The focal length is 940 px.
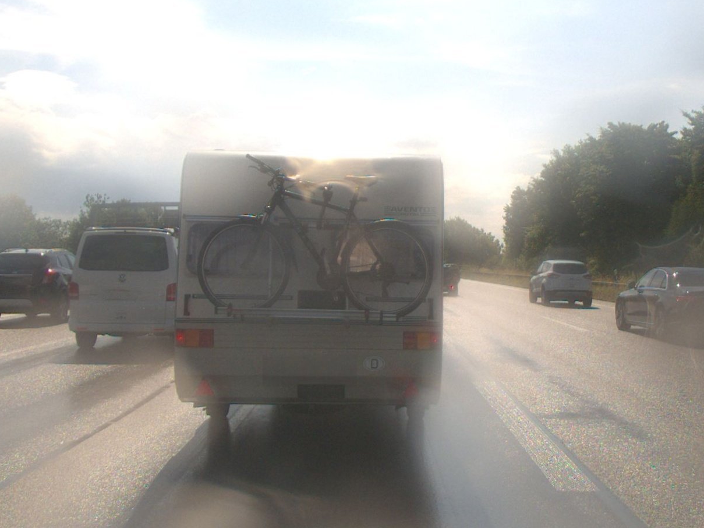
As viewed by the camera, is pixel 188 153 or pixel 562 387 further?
pixel 562 387

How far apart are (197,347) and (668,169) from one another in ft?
147

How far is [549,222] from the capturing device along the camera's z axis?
67.4 meters

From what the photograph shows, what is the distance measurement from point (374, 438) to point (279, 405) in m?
0.81

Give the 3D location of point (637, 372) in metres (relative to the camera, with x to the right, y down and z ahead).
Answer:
(4.06, 1.48, 13.19)

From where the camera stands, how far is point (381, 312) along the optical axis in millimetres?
6965

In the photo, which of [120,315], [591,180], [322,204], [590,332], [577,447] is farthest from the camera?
[591,180]

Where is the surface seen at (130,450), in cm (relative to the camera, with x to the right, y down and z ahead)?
(-174, 140, 754)

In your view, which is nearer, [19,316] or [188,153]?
[188,153]

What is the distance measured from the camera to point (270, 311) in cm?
696

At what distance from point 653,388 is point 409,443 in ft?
17.0

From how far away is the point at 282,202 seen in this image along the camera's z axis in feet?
23.7

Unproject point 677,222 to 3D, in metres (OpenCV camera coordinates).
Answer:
(15.14, -1.83, 43.00)

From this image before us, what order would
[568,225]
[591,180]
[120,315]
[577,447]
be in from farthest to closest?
1. [568,225]
2. [591,180]
3. [120,315]
4. [577,447]

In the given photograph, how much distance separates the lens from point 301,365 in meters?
7.38

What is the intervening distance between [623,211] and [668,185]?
2620mm

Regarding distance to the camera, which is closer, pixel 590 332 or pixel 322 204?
pixel 322 204

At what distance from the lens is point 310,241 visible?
7.17 m

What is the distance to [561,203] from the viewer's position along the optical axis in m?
67.0

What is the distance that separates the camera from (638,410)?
9.73m

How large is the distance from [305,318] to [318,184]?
0.97 m

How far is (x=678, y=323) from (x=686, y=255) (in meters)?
26.0

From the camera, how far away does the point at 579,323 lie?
24.0 m
